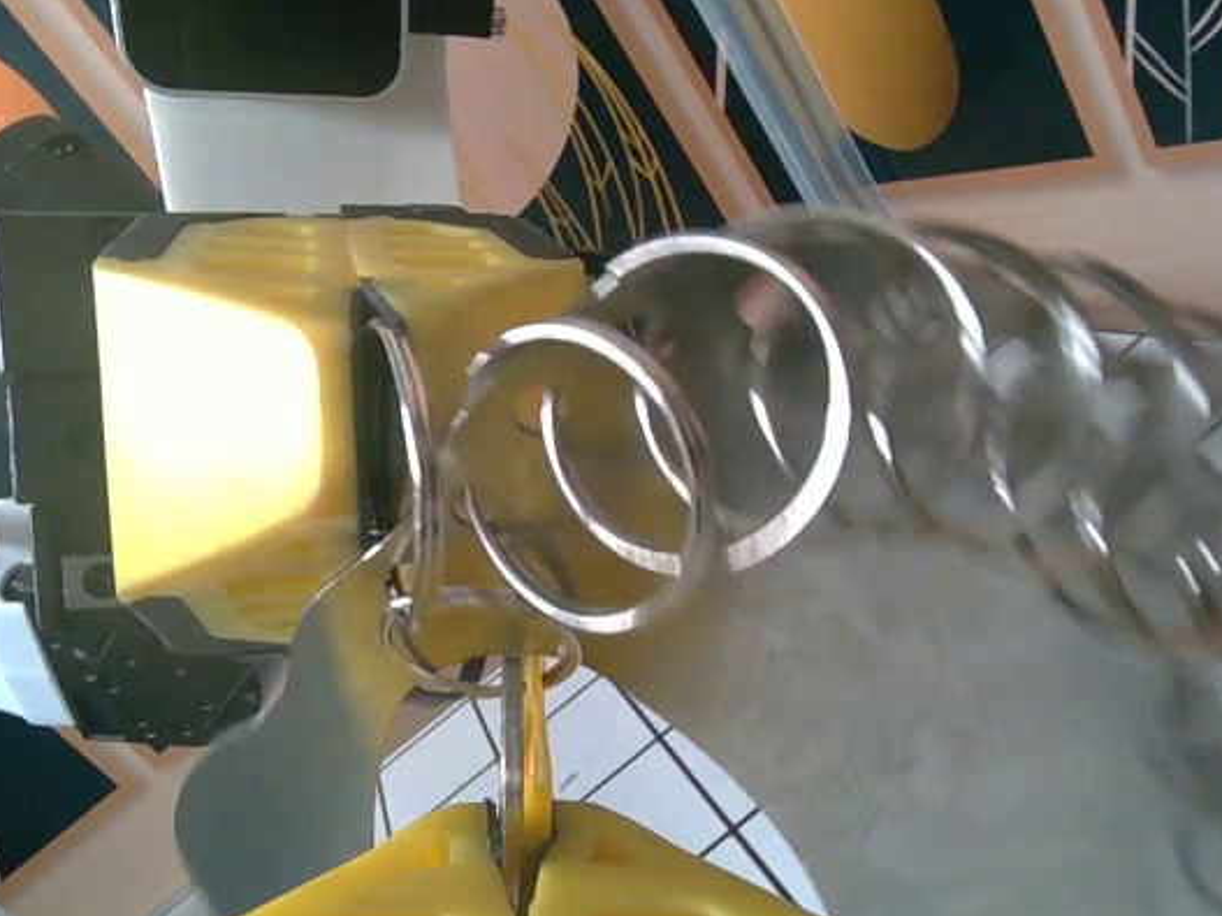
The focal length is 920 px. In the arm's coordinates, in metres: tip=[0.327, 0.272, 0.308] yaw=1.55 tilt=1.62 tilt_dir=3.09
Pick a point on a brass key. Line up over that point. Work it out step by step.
Brass key: pixel (525, 747)
Spot straight below the gripper: (525, 862)
Error right in the picture: about 0.009 m
Error up in the picture: about -0.003 m
Picture right, in the arm's axes = (cos(yaw), sin(yaw)) = (cos(1.55), sin(1.55)) = (0.021, 1.000)
Picture up, in the arm's axes = (-sin(yaw), cos(yaw)) = (-1.000, 0.021)
Move = error right * picture right + error up * picture up = 0.009 * (0.021, 1.000) + (-0.003) * (-1.000, 0.021) = (0.003, 0.009) m
Target = tip + move = (0.327, 0.272) + (0.003, 0.009) = (0.330, 0.281) m
Distance to move = sqrt(0.003^2 + 0.009^2) = 0.009 m
Lined up already (within 0.02 m)? 0.009 < 0.02, so yes
